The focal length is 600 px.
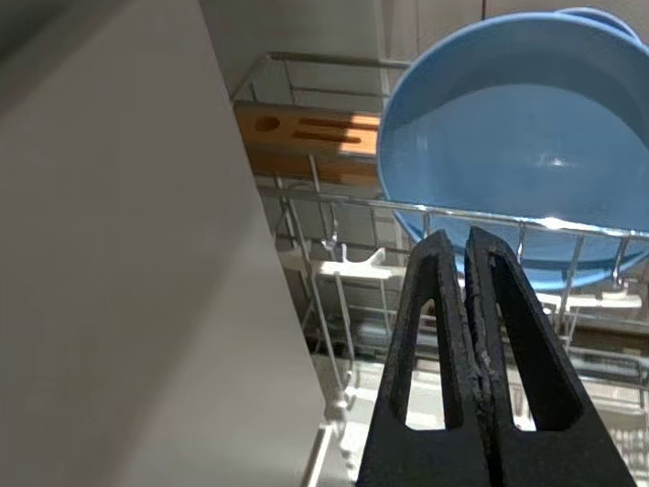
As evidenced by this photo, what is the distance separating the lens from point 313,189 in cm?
48.2

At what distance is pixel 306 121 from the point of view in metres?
0.482

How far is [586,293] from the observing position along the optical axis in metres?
0.405

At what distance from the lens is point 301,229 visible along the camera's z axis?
1.599 ft

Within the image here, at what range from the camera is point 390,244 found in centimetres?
47.2

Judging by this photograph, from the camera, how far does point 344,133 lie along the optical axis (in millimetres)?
467

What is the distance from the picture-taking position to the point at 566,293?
39.4 cm

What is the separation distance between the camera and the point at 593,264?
1.261 feet

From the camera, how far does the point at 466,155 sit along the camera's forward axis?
40.3 cm
